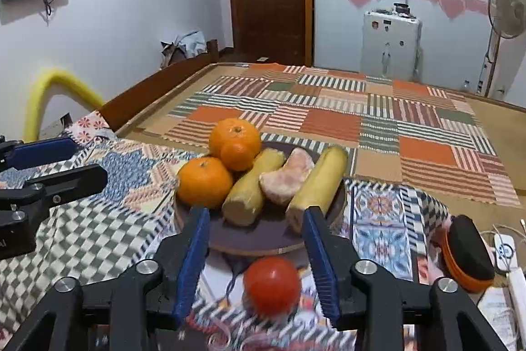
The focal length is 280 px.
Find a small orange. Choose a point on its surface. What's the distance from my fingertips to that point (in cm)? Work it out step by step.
Where the fingertips would meet: pixel (255, 224), depth ≈ 12.9 cm
Small orange: pixel (205, 180), depth ≈ 28.7 cm
Ahead = object depth - fingertip depth = 28.7 - 12.9 = 15.8 cm
Right of the fingertips ≈ -5.1 cm
Down from the fingertips ≈ -0.1 cm
Total distance = sqrt(ahead^2 + right^2 + down^2) = sqrt(15.8^2 + (-5.1)^2 + (-0.1)^2) = 16.6 cm
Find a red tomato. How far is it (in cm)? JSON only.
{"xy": [273, 284], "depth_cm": 19.5}
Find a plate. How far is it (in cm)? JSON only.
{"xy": [270, 235], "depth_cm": 27.1}
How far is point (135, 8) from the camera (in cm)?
158.7
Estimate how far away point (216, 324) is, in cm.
19.9
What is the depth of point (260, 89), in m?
1.120
